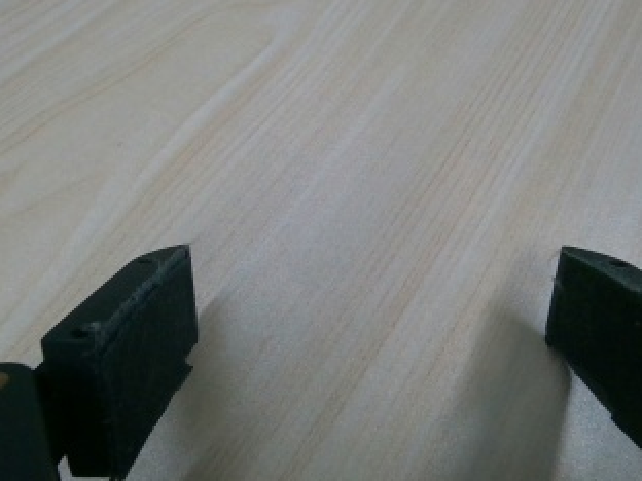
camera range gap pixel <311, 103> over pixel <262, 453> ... 46 millimeters
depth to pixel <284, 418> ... 95 millimeters
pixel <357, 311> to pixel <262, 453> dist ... 37 millimeters
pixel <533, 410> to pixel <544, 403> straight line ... 3 millimeters
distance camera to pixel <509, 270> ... 110 millimeters
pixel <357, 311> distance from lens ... 105 millimeters
